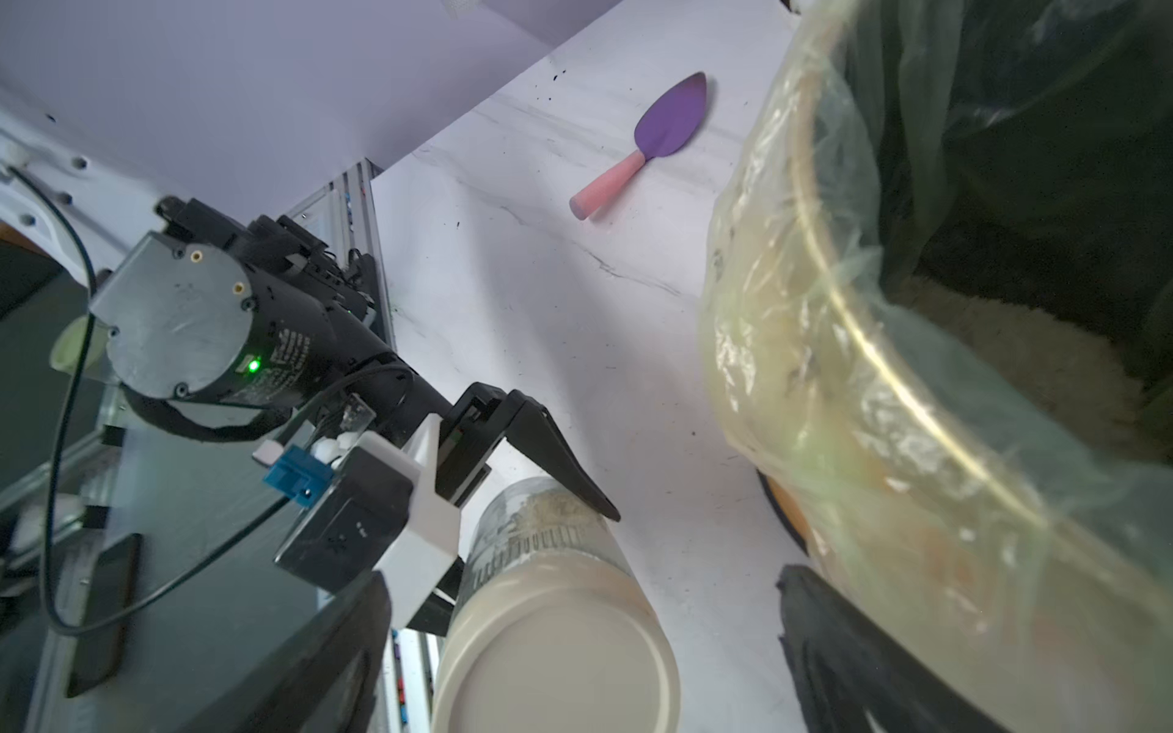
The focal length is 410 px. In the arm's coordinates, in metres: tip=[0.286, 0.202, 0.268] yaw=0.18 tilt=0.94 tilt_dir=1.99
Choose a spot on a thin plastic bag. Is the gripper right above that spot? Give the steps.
Thin plastic bag: pixel (996, 540)
Where the gripper would land: (623, 586)
Offset right in the picture ≈ 0.075 m
Offset up in the picture ≈ 0.009 m
Picture right, in the arm's axes = (cos(yaw), sin(yaw)) = (cos(0.18), sin(0.18)) = (0.984, 0.179)
Picture up, in the arm's axes = (-sin(yaw), cos(yaw)) = (-0.179, 0.984)
Move = offset right · picture right + offset up · picture up = 0.075 · (0.984, 0.179) + 0.009 · (-0.179, 0.984) = (0.072, 0.022) m
Goal = tip + move = (0.286, 0.202) + (0.072, 0.022) = (0.358, 0.224) m
Distance to move = √(0.072² + 0.022²) = 0.075 m
Lined up (within 0.02 m)? 0.075 ≥ 0.02, so no
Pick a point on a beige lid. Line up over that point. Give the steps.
Beige lid: pixel (559, 658)
Where the gripper would land: (623, 586)
Offset right in the picture ≈ -0.020 m
Offset up in the picture ≈ -0.019 m
Picture right, in the arm's axes = (cos(yaw), sin(yaw)) = (cos(0.18), sin(0.18)) = (0.984, 0.179)
Picture up, in the arm's axes = (-sin(yaw), cos(yaw)) = (-0.179, 0.984)
Move = offset right · picture right + offset up · picture up = -0.020 · (0.984, 0.179) + (-0.019) · (-0.179, 0.984) = (-0.016, -0.022) m
Goal = tip + move = (0.286, 0.202) + (-0.016, -0.022) = (0.270, 0.180) m
Distance to move = √((-0.016)² + (-0.022)²) = 0.027 m
Lined up to begin with (within 0.02 m)? 0.027 ≥ 0.02, so no
